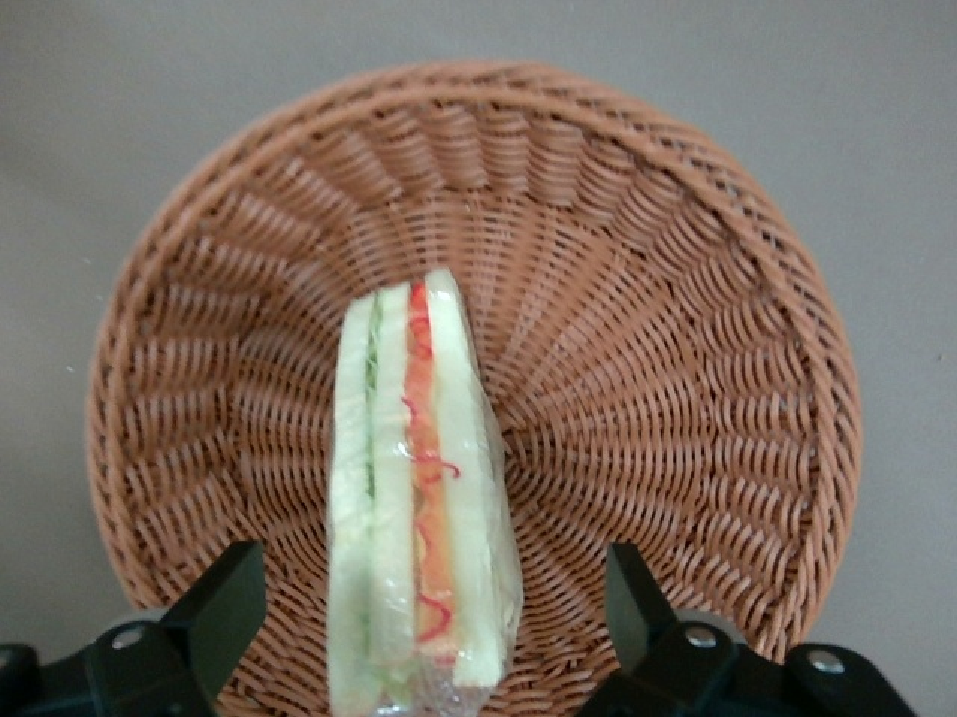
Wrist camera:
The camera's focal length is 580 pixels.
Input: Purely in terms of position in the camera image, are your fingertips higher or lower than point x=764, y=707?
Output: Higher
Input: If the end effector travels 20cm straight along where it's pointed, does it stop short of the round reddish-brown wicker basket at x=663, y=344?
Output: No
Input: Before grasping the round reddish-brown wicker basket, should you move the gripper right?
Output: Yes
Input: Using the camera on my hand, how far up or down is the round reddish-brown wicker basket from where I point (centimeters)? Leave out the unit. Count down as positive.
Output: -4.7
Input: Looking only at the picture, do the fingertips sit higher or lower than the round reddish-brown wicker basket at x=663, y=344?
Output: Lower
